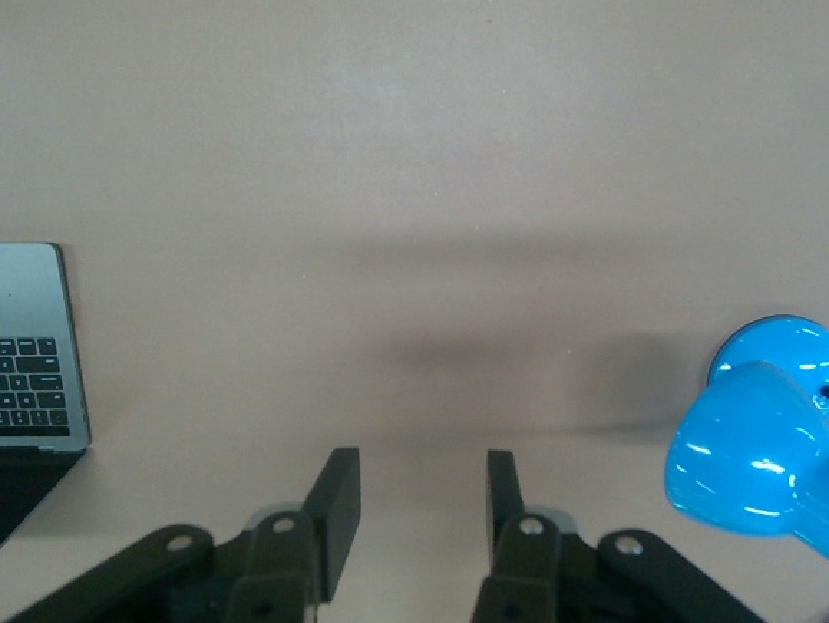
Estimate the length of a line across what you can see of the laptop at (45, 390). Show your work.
Real size ≈ 23.4 cm
Edges: (45, 243), (45, 495)
Size in the image = 495 − 243 = 252 px
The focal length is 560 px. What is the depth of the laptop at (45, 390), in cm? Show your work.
Distance from the camera = focal length × real size / size in the image = 560 × 23.4 / 252 = 52.0 cm
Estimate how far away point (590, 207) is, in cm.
52.4
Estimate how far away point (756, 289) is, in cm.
54.5
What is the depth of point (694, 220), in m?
0.53
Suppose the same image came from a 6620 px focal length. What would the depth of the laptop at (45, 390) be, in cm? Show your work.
Distance from the camera = focal length × real size / size in the image = 6620 × 23.4 / 252 = 614.7 cm
